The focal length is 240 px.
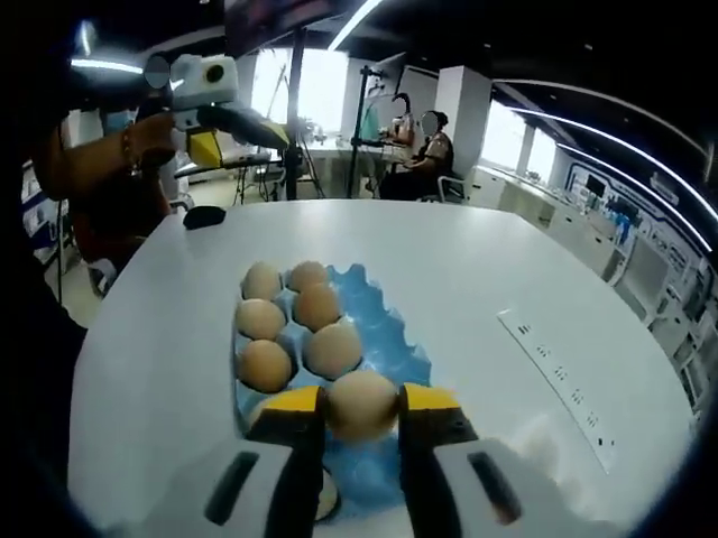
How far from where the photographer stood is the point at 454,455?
0.048 metres

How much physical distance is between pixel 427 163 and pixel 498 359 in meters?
1.846

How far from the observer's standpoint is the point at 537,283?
1.200ft

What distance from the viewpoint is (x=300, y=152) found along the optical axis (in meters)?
0.661

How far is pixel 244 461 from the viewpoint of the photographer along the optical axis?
46mm

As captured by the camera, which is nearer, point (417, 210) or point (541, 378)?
point (541, 378)

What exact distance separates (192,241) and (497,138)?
19.050ft

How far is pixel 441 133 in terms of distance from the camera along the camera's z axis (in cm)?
163.3

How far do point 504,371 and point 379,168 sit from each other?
204.8 cm

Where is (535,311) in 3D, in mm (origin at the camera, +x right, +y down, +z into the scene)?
(271, 55, 293)

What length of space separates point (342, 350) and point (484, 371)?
6.02 inches

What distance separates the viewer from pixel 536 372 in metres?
0.199

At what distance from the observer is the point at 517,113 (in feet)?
12.219

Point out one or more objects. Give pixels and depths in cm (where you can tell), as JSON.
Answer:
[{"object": "blue egg tray", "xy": [389, 336], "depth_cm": 20.1}, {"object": "grey power strip", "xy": [560, 380]}, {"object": "tan egg", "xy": [361, 401], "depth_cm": 9.6}]

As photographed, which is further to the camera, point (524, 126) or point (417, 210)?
point (524, 126)

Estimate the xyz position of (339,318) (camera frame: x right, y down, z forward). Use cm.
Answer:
(-1.9, 3.6, 19.2)

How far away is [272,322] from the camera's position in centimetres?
17.6

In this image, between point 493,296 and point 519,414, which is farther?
point 493,296
